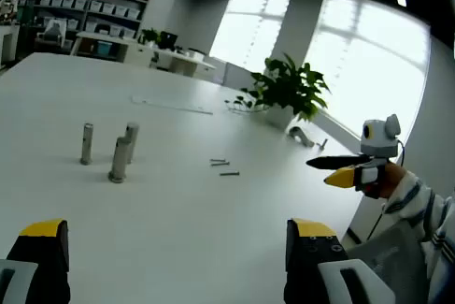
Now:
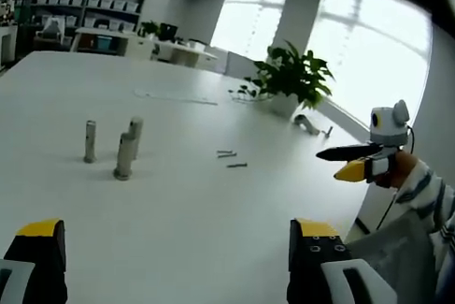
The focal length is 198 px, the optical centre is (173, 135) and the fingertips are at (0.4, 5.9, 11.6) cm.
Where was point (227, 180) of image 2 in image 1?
[220, 188]
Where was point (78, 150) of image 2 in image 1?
[74, 151]
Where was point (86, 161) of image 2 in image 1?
[82, 163]
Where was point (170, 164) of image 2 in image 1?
[164, 169]
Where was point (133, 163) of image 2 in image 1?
[128, 167]
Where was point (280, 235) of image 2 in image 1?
[273, 241]
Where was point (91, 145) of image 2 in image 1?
[87, 147]
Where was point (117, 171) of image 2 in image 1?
[111, 174]
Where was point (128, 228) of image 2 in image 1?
[122, 229]
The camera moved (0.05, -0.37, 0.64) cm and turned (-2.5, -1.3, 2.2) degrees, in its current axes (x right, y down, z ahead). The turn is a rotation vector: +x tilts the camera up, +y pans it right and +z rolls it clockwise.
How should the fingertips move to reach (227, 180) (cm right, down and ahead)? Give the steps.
In image 1: (220, 188)
Lens distortion: small
With the camera's turn undone = (220, 188) rotated by (2.5, 1.3, -2.2) degrees = (226, 177)
Shift in y = 177 - 180 = -3 px, too small to triangulate
Estimated depth ≈ 32.2 cm
Right of the camera ≈ 9.3 cm
Down from the camera ≈ 7.7 cm
From the fingertips = (right, down, depth) - fingertips = (9.3, 7.7, 32.2) - (0.4, 5.9, 11.6) = (8.9, 1.8, 20.6) cm
Would closing now pinch that exact spot? no
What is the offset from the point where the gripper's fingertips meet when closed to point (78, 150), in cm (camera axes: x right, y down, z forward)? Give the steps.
In image 1: (74, 151)
Lens distortion: too large to triangulate
Estimated depth ≈ 28.6 cm
Right of the camera ≈ -15.1 cm
Down from the camera ≈ 2.3 cm
From the fingertips = (right, down, depth) - fingertips = (-15.1, 2.3, 28.6) - (0.4, 5.9, 11.6) = (-15.5, -3.6, 17.0) cm
Would closing now pinch that exact spot? no
